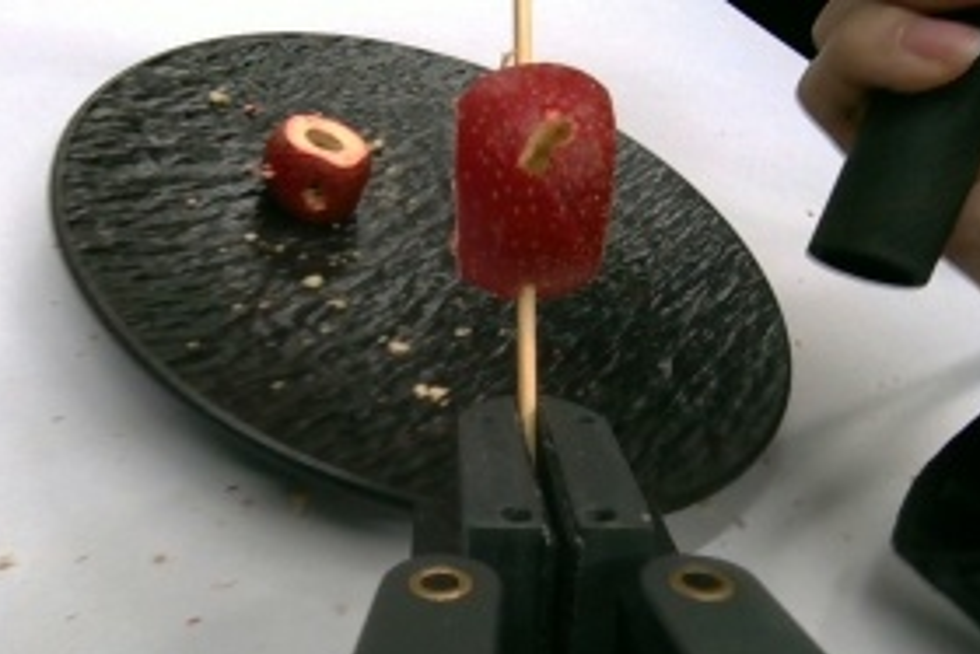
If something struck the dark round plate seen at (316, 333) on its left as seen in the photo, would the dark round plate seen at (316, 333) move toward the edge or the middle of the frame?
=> the middle
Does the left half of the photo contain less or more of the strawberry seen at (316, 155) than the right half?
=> more
